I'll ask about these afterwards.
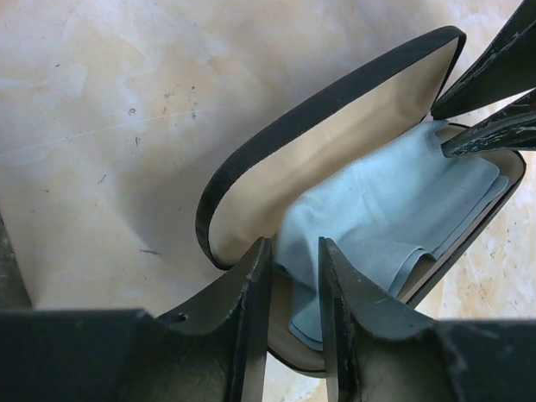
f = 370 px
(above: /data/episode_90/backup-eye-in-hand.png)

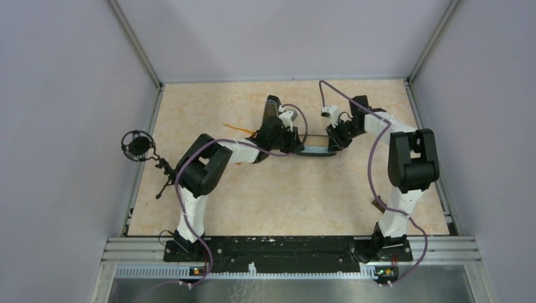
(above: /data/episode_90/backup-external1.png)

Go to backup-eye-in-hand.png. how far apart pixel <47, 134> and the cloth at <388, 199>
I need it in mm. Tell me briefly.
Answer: I get 145 millimeters.
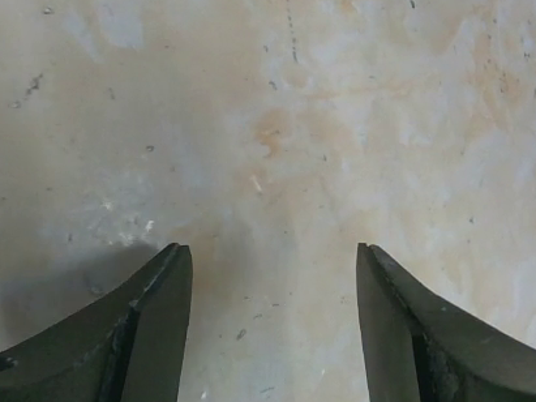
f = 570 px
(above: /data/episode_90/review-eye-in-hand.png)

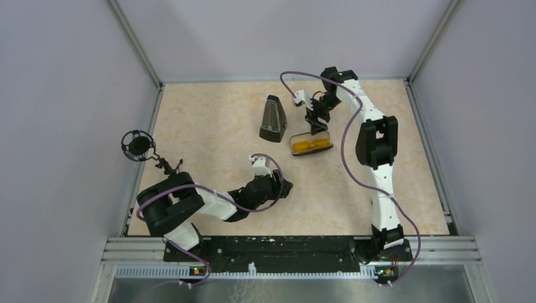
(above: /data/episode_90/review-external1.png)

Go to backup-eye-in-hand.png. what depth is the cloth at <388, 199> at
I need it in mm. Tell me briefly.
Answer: I'd estimate 177 millimeters.
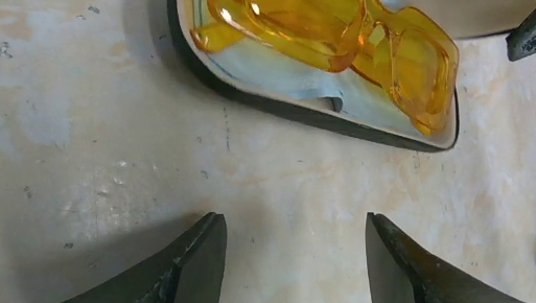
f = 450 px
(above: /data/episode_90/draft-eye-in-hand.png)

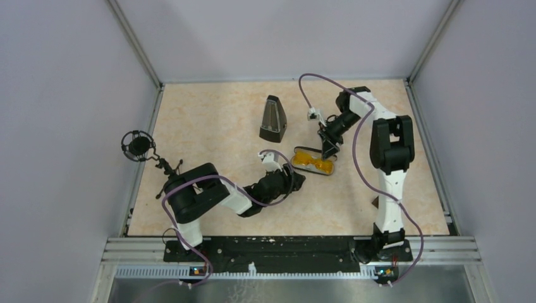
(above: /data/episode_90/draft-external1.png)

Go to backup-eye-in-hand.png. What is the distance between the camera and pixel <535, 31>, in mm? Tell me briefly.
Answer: I'd estimate 140 millimeters.
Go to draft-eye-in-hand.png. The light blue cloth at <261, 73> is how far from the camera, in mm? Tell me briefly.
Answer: Looks like 156 millimeters.
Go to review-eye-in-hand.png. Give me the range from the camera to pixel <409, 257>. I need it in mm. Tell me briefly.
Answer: Pixel <409, 257> sits about 213 millimeters away.
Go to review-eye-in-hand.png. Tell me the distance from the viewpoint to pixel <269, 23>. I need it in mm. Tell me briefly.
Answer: 182 millimeters from the camera.
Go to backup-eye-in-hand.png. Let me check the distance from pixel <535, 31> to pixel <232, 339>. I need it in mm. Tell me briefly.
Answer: About 163 millimeters, straight-line.
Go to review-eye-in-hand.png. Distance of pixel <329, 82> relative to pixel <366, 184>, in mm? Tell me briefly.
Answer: My estimate is 39 millimeters.
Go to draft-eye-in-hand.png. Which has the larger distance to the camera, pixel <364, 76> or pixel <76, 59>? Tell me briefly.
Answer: Pixel <364, 76>, by depth.
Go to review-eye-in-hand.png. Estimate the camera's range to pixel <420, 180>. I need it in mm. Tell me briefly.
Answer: Depth: 219 millimeters.
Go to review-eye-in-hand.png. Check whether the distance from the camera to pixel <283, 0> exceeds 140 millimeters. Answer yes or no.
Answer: Yes.
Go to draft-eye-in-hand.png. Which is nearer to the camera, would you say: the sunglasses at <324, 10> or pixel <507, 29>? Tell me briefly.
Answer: Looks like the sunglasses at <324, 10>.
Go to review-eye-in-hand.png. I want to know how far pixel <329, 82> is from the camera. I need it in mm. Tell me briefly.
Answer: Close to 195 millimeters.
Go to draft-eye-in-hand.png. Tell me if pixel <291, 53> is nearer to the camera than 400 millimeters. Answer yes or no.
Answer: Yes.
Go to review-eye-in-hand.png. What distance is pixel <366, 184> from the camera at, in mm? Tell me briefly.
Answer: Pixel <366, 184> sits about 203 millimeters away.
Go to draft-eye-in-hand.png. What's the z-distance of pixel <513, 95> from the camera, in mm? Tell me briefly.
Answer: It's roughly 333 millimeters from the lens.
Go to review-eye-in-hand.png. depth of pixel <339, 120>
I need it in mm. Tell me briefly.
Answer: About 197 millimeters from the camera.
